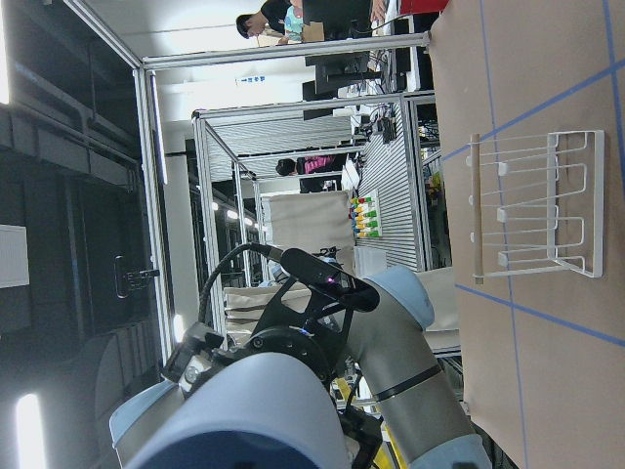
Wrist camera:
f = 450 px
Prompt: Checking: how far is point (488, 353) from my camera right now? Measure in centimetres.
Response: About 122 cm

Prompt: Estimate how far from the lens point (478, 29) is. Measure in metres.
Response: About 1.07 m

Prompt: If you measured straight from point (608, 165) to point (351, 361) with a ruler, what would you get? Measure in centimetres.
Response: About 49 cm

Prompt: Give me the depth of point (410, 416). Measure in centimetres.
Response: About 42 cm

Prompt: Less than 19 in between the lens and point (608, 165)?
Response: No

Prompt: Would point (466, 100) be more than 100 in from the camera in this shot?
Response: No

